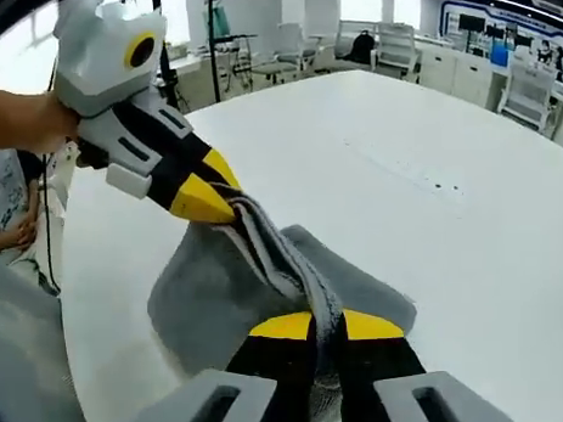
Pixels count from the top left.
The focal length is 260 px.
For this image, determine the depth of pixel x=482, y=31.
Pixel x=482, y=31 sits about 2.872 m away.
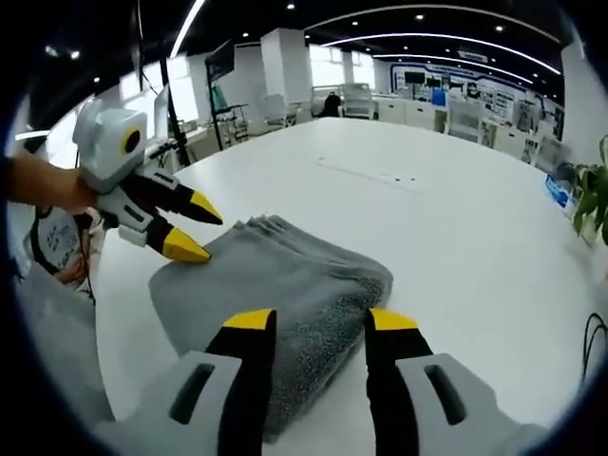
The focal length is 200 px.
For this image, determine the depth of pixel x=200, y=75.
Pixel x=200, y=75 sits about 3.076 m away.
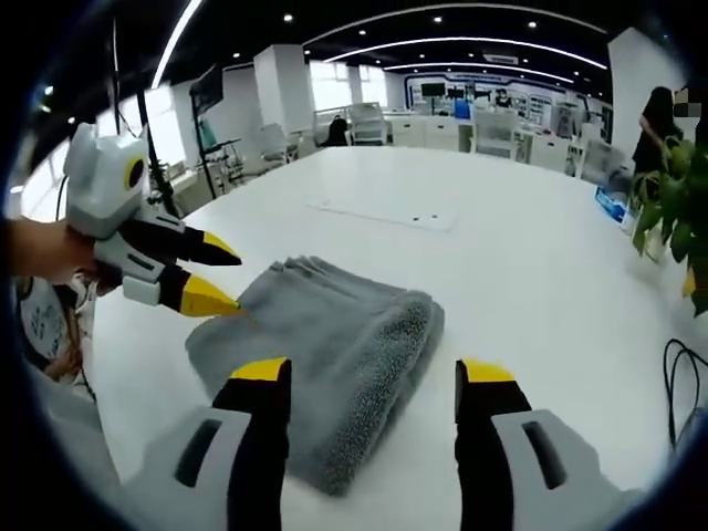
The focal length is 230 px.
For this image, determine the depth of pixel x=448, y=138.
Pixel x=448, y=138 sits about 2.208 m away.
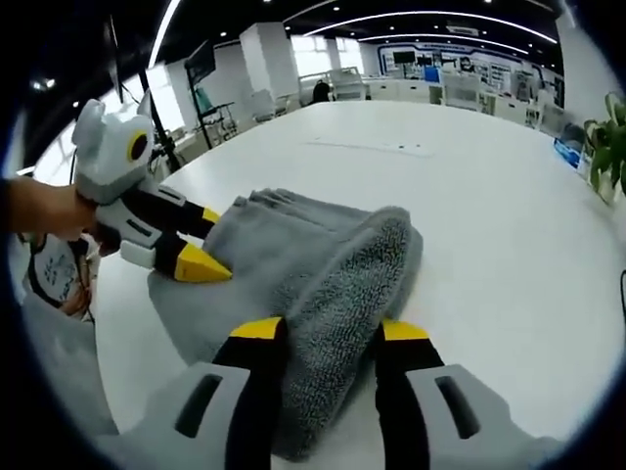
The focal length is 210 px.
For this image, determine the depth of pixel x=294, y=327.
Pixel x=294, y=327 sits about 0.102 m away.
